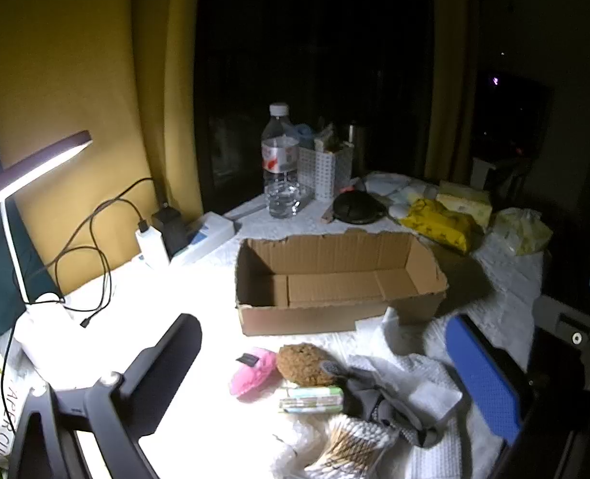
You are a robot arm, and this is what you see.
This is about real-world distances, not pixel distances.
the spot at (414, 453) to the spot at (475, 365) dist: 0.22 metres
distance from the spot at (83, 244) to the spot at (363, 328): 0.42 metres
the spot at (83, 244)-the spot at (264, 155) closer to camera: the spot at (83, 244)
the spot at (294, 469) to the spot at (264, 155) straight line: 0.48 metres
the spot at (363, 328) camera distance: 0.34 metres
depth order the spot at (472, 412) vs the spot at (475, 365) - farther: the spot at (472, 412)
range to the spot at (414, 453): 0.22 metres
estimated depth of the spot at (294, 469): 0.21 metres
